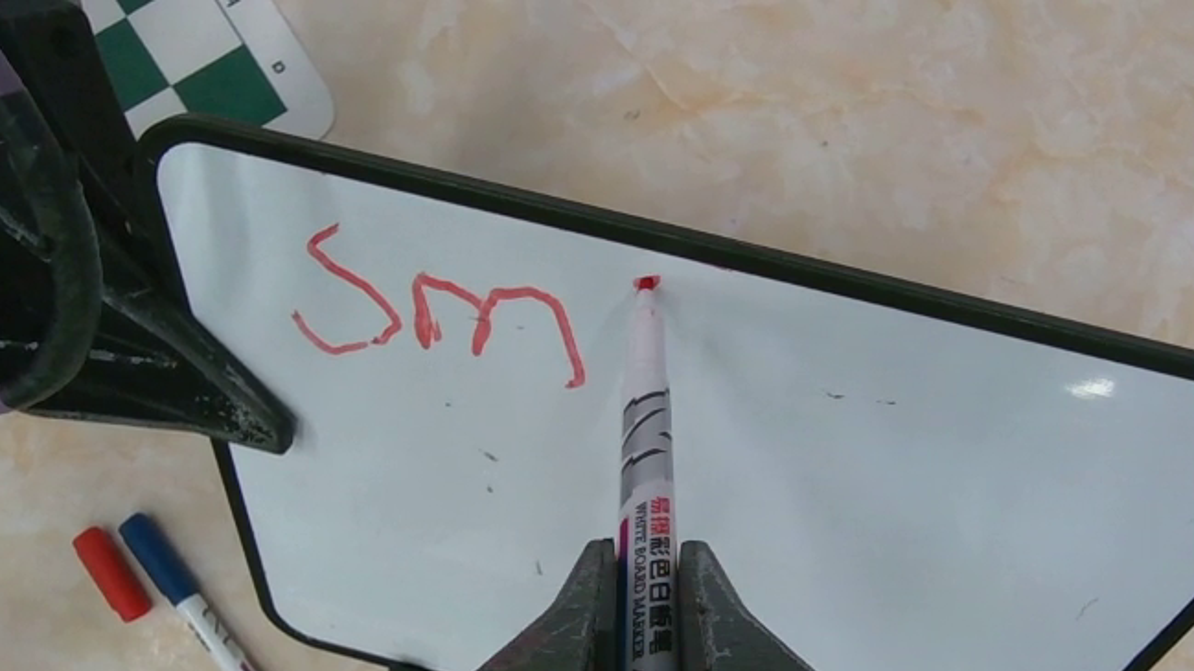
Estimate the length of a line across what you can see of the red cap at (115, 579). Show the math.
Real span ≈ 4.2 cm
Opposite edges: (84, 530), (139, 616)
Span in the image = sqrt((139 - 84)^2 + (616 - 530)^2) = 102 px
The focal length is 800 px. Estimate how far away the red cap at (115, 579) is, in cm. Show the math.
Depth = focal length * real span / span in the image = 800 * 4.2 / 102 = 32.9 cm
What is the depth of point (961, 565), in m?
0.230
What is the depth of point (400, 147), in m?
0.352
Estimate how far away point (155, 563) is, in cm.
32.9
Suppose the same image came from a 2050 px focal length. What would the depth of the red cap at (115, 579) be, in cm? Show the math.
Depth = focal length * real span / span in the image = 2050 * 4.2 / 102 = 84.4 cm
